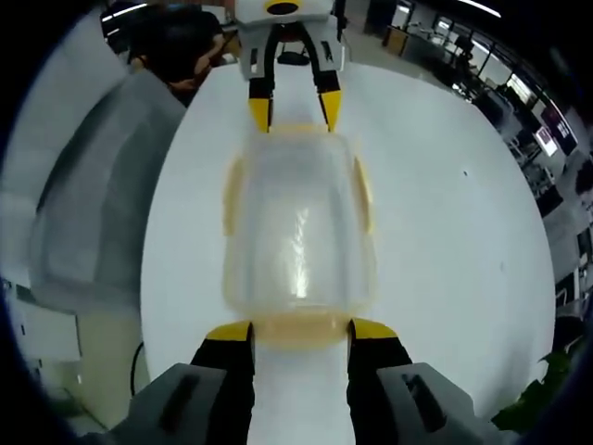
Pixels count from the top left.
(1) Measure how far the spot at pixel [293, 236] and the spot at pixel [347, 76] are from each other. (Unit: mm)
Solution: 500 millimeters
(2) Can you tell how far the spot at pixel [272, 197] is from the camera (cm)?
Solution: 21.5 centimeters
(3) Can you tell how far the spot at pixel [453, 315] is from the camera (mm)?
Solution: 194 millimeters
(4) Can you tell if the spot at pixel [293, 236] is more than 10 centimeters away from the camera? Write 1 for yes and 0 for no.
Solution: 1
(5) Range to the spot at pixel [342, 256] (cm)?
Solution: 22.2 centimeters
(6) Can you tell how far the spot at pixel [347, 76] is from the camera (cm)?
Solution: 41.5 centimeters
